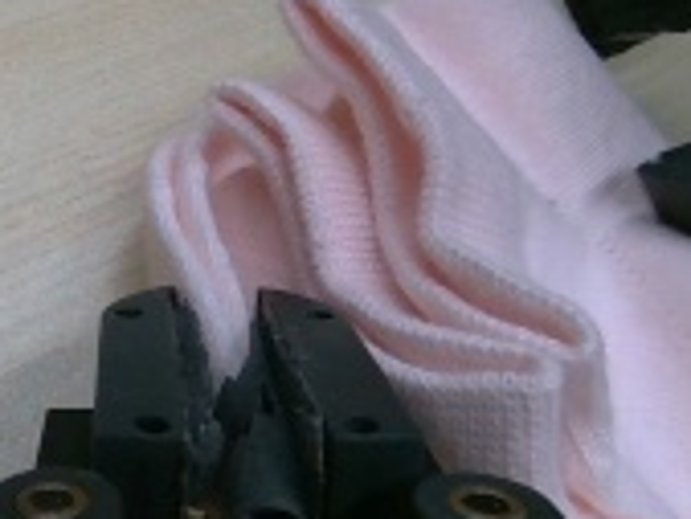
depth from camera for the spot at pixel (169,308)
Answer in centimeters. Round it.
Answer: 9 centimeters
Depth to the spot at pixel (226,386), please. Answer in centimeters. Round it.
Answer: 9 centimeters
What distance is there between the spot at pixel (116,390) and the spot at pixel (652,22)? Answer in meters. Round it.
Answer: 0.13 meters
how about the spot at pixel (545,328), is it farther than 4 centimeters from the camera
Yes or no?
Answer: yes
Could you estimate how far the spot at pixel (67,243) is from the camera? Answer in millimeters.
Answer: 123 millimeters
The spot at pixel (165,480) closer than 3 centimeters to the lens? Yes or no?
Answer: no
